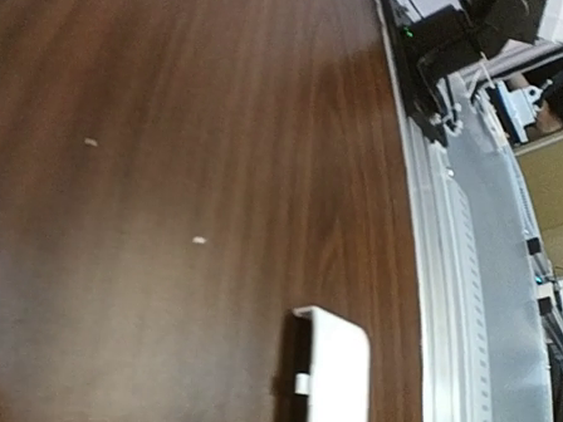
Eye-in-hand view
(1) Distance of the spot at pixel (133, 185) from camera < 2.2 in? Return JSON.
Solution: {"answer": false}
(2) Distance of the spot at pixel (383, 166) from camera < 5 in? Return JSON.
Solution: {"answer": false}
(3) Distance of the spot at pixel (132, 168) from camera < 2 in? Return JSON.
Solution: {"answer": false}
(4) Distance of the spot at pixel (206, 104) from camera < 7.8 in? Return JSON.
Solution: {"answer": true}
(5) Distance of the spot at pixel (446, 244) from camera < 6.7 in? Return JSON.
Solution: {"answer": false}
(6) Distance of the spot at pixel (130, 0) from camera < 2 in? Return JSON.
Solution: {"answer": false}
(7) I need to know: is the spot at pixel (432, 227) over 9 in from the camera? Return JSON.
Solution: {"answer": true}
